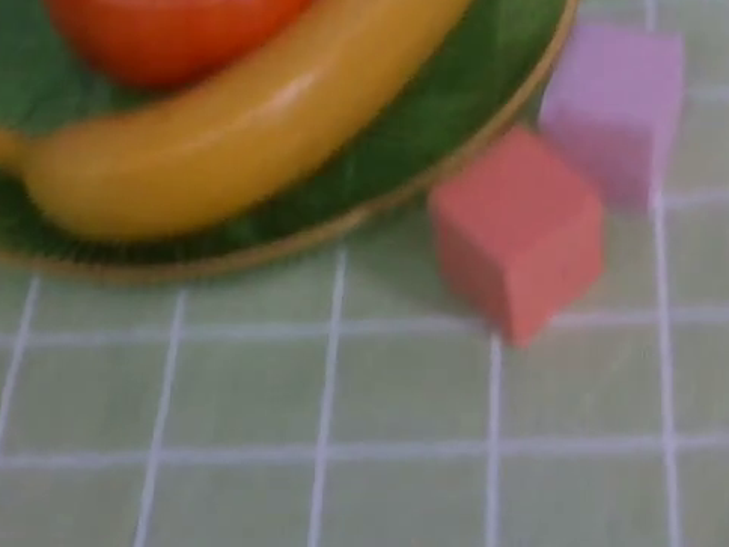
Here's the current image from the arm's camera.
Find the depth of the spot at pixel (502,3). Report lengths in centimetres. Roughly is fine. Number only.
45
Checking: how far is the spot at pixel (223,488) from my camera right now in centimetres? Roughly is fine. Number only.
37
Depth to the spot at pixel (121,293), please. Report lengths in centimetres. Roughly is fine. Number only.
42
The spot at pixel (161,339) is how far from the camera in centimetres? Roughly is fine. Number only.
41
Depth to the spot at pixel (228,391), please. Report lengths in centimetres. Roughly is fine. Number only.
39
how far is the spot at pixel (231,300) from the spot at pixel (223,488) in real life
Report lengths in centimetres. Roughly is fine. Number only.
6
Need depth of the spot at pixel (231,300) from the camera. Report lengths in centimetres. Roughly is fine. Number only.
41
